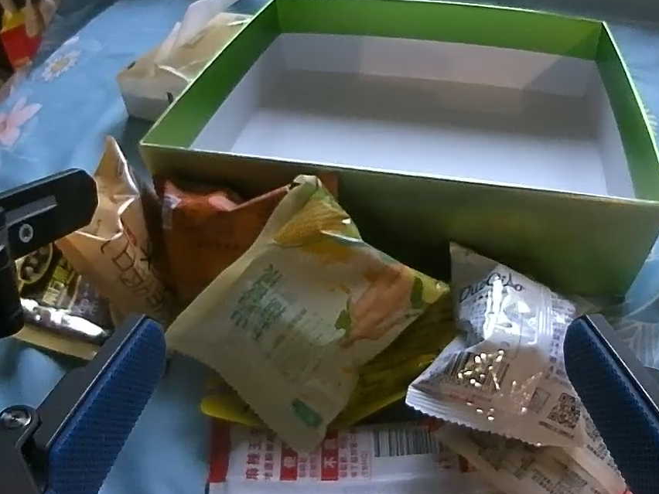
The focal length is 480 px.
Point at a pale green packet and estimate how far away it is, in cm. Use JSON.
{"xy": [309, 314], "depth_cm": 18.3}
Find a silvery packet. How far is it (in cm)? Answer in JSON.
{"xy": [502, 360], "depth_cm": 15.9}
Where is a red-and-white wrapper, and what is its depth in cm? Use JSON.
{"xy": [339, 484], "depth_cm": 16.4}
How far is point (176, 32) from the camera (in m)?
0.355
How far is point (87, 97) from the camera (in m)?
0.404
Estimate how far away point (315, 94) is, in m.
0.382
